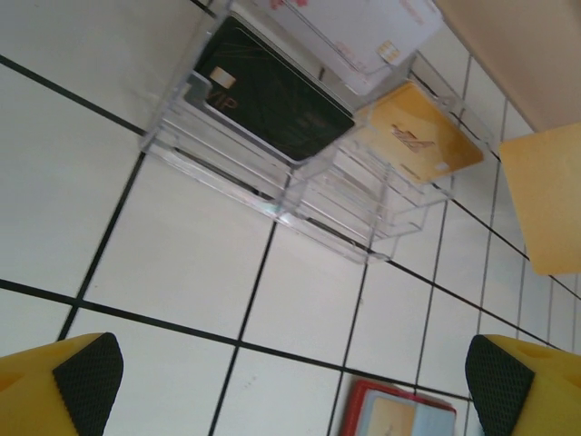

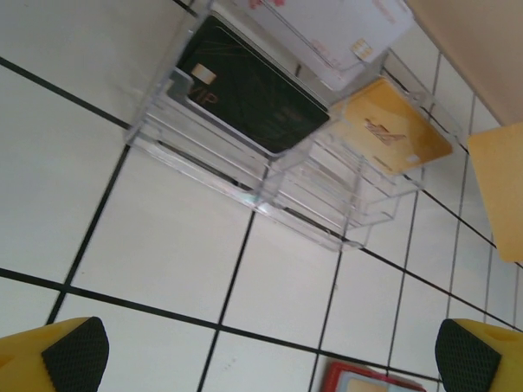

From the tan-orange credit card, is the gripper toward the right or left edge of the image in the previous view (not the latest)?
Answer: left
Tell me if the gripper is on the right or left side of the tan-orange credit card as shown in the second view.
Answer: left
